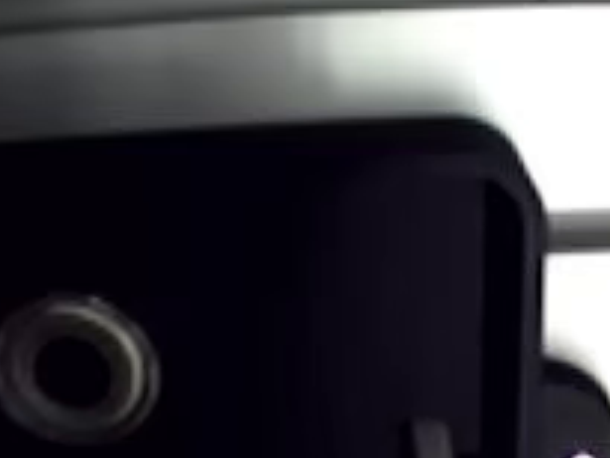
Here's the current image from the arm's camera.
As the crow flies, the surface at (284, 55) to the surface at (450, 248) is 5 cm.
The segment joining the surface at (474, 7) and the surface at (63, 313) has a length of 10 cm.
The surface at (159, 52) and the surface at (72, 298) are 5 cm apart.
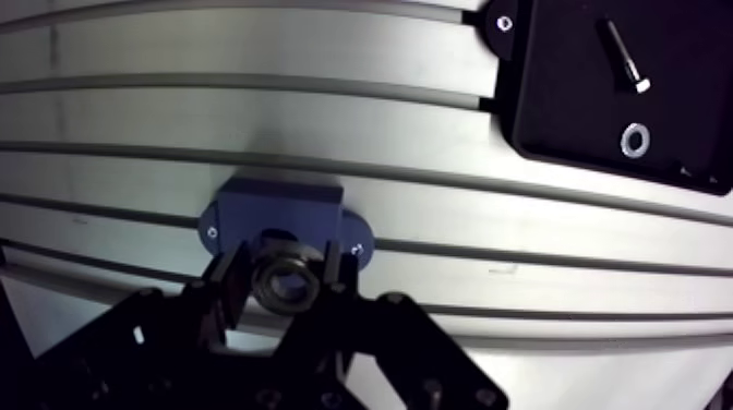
As the crow flies, the surface at (276, 148) to the surface at (327, 168) is 3 cm.
The segment joining the surface at (560, 376) and the surface at (574, 157) has a length of 20 cm.
The surface at (48, 254) and the surface at (181, 237) are 16 cm apart.
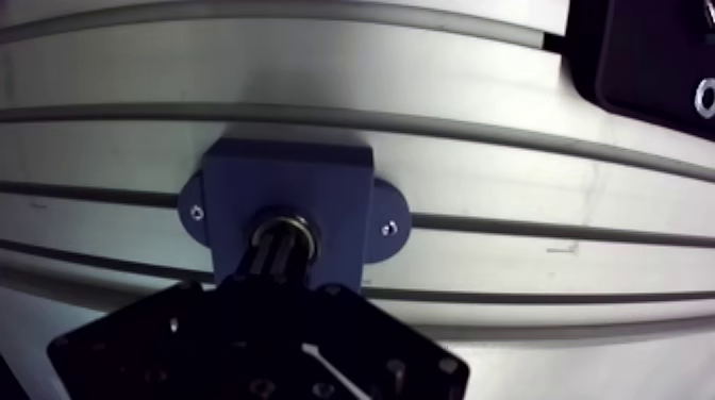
As the crow flies, the surface at (386, 207) to the surface at (330, 157) is 4 cm.
The segment joining the surface at (277, 50) and the surface at (171, 122) has a length of 6 cm.
The surface at (572, 110) and the surface at (595, 128) are 2 cm apart.
